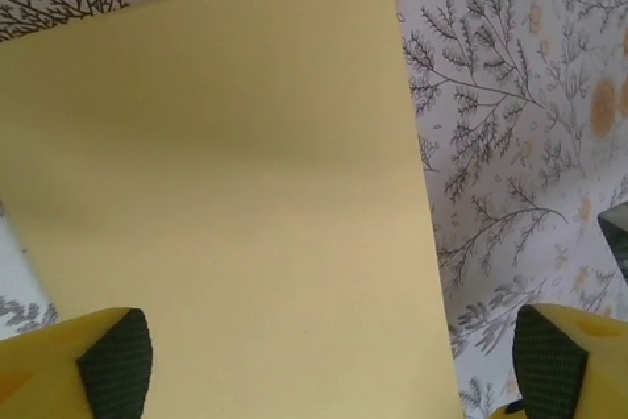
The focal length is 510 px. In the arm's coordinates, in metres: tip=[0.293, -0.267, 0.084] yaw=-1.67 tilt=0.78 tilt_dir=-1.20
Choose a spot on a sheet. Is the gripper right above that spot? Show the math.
Sheet: pixel (213, 206)
Spot straight below the gripper: (188, 251)
Error right in the image: about 0.007 m
Error up in the image: about 0.012 m
Image right, in the arm's axes = (cos(yaw), sin(yaw)) = (cos(-1.67), sin(-1.67)) = (-0.099, -0.995)
Image up, in the arm's axes = (-sin(yaw), cos(yaw)) = (0.995, -0.099)
Move = error right * image right + error up * image up = 0.007 * (-0.099, -0.995) + 0.012 * (0.995, -0.099) = (0.011, -0.008) m
Goal = tip + move = (0.293, -0.267) + (0.011, -0.008) = (0.304, -0.275) m
Length of the move = sqrt(0.011^2 + (-0.008)^2) = 0.014 m
Lined up (within 0.02 m)? 0.014 < 0.02, so yes
